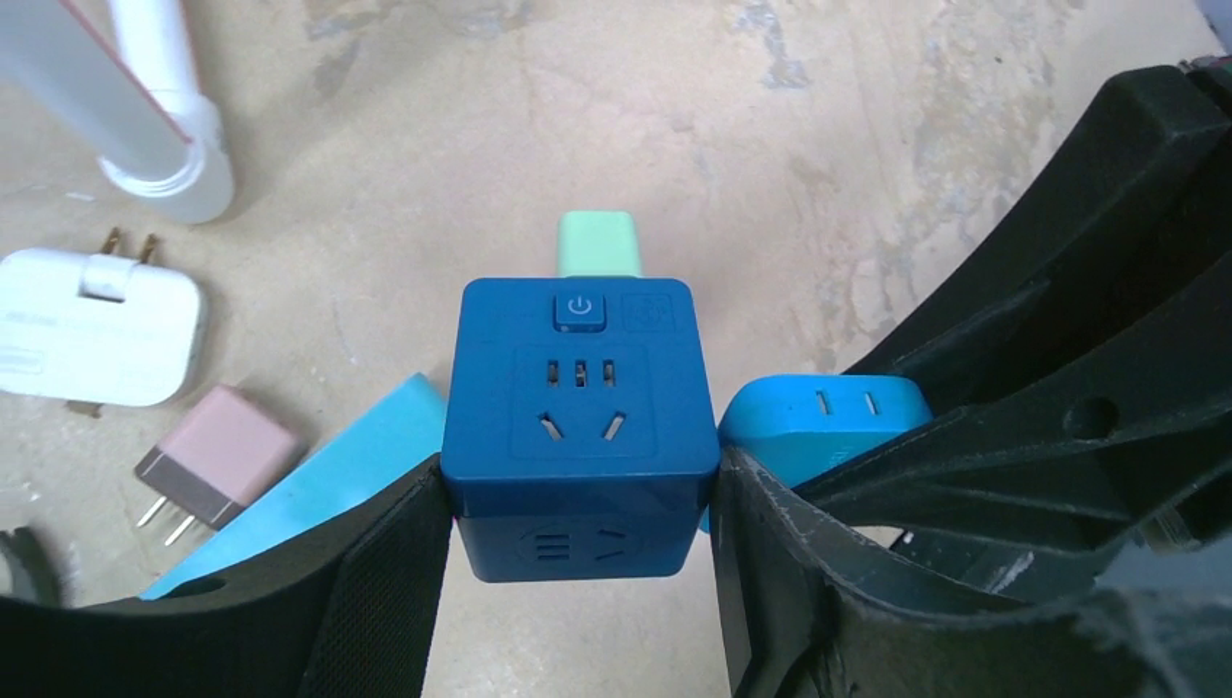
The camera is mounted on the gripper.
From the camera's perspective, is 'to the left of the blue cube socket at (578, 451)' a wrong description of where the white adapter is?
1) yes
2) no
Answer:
2
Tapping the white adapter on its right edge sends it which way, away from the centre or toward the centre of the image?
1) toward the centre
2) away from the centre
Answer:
2
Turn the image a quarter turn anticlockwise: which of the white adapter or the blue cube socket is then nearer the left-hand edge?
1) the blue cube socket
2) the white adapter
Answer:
2
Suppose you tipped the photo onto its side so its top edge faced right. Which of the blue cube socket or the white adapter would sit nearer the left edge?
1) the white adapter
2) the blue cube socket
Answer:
2
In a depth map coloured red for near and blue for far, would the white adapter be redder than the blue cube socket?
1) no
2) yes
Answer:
1
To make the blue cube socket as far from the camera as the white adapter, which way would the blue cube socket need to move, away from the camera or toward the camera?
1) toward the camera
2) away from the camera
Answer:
2
